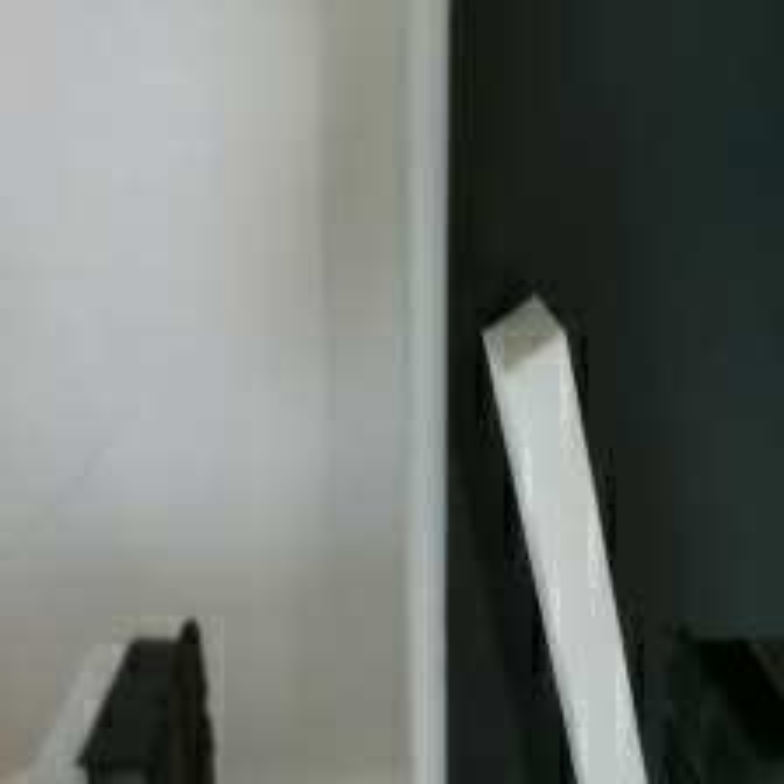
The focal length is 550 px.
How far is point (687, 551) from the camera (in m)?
0.222
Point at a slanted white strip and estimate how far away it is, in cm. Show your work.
Position in the image: (530, 348)
Edge pixels: (531, 552), (599, 538)
Apparent size = √((599 − 531)² + (552 − 538)²) = 69 px
Actual size ≈ 2.3 cm
Depth = focal length × actual size / apparent size = 550 × 2.3 / 69 = 18.3 cm
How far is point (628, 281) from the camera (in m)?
0.202
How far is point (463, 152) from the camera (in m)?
0.191
